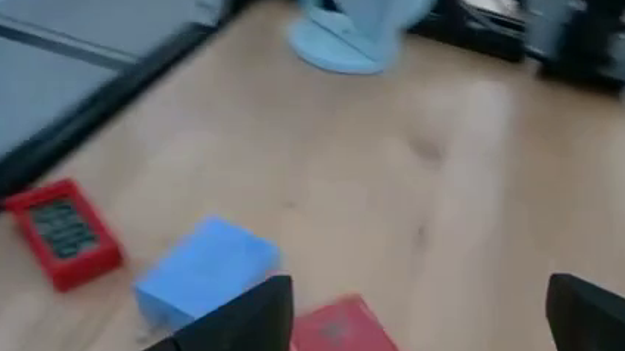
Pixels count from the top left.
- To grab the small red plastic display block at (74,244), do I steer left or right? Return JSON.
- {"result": "left"}
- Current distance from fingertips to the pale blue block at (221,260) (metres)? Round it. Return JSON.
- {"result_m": 0.16}
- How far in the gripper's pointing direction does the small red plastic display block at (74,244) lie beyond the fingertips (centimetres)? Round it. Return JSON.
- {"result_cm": 13}
